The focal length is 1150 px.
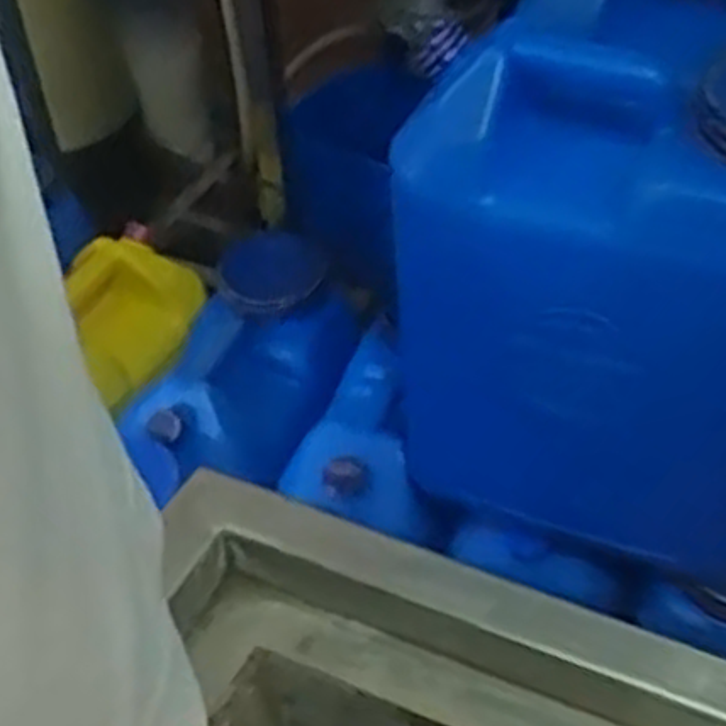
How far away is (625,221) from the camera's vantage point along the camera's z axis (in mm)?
751

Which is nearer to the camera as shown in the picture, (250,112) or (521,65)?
(521,65)

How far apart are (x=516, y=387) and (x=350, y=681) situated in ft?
1.60

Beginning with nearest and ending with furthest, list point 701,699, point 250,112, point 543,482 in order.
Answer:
point 701,699
point 543,482
point 250,112

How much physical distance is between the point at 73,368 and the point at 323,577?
0.720ft

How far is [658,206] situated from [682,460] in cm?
21.7

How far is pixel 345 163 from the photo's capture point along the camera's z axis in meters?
1.58

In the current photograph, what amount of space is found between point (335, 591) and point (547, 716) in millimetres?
94

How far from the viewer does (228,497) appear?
46.0 centimetres

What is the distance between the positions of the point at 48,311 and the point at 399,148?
0.60 meters

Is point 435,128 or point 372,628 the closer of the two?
point 372,628

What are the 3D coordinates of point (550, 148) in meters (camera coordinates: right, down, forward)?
(0.128, -0.145, 0.796)

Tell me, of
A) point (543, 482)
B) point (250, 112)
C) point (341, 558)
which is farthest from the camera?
point (250, 112)

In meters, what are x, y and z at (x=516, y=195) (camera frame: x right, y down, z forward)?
(0.102, -0.110, 0.774)

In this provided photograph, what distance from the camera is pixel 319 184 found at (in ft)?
5.33

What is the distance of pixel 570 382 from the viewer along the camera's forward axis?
2.783ft

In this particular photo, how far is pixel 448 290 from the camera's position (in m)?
0.86

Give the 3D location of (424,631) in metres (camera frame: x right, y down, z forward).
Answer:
(0.023, 0.102, 0.430)

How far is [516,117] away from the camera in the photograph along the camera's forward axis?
0.80m

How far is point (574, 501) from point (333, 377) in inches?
16.58

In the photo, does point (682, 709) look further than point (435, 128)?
No

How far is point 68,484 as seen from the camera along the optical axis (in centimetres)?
23.4

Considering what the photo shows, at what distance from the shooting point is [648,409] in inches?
32.69
